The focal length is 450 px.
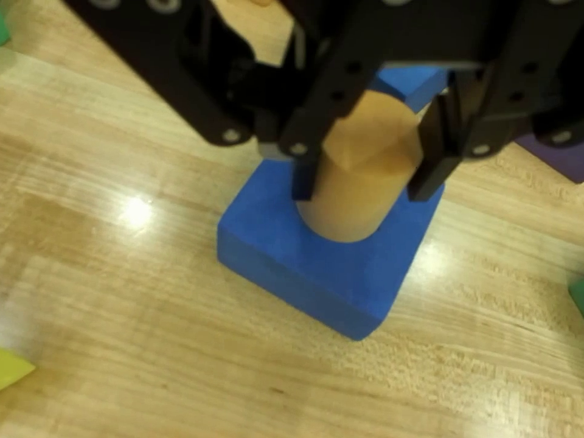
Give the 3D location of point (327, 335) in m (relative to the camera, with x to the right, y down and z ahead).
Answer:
(0.017, 0.056, 0.214)

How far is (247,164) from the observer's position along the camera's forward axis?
0.813ft

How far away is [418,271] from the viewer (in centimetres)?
24.3

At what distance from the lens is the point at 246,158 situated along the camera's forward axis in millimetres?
250

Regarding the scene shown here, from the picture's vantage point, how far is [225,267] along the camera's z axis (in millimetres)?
220

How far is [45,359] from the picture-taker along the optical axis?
18.7 cm

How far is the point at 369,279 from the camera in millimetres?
187

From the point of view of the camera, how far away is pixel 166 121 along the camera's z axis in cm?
25.3

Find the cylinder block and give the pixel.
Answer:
(352, 204)

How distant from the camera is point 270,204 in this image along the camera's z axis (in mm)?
195

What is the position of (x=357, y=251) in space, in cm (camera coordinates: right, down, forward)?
(2.8, 1.4, 19.1)
